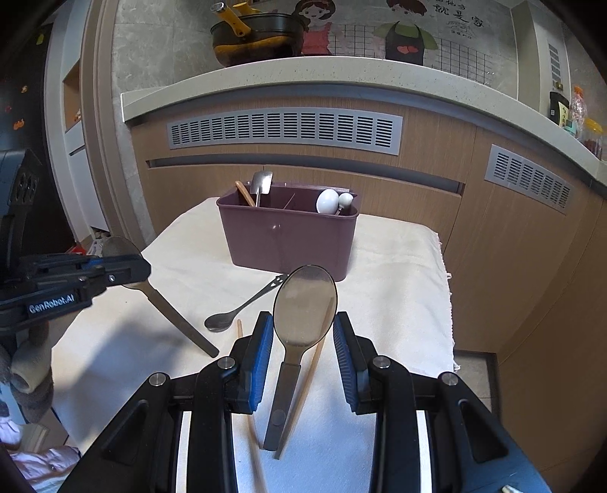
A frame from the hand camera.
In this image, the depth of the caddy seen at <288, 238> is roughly 29.8 cm.
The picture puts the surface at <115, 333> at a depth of 23.4 cm.
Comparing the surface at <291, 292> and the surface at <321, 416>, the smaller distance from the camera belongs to the surface at <291, 292>.
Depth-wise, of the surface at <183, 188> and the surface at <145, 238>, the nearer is the surface at <183, 188>.
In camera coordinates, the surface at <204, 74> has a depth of 36.7 cm.
